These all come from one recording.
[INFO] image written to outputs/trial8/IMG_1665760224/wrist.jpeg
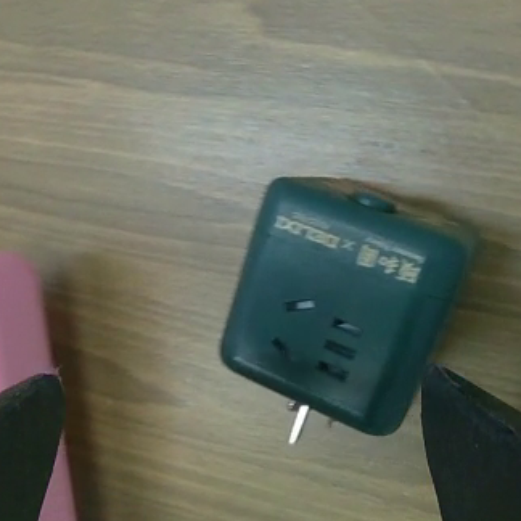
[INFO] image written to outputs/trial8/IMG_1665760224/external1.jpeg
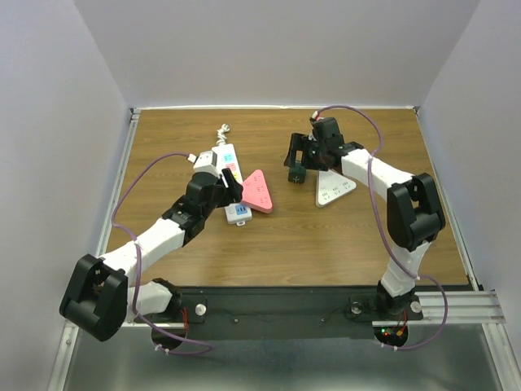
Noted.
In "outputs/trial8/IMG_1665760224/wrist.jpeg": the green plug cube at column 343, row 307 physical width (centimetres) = 5.5
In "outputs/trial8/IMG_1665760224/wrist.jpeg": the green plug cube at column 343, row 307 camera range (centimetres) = 16.4
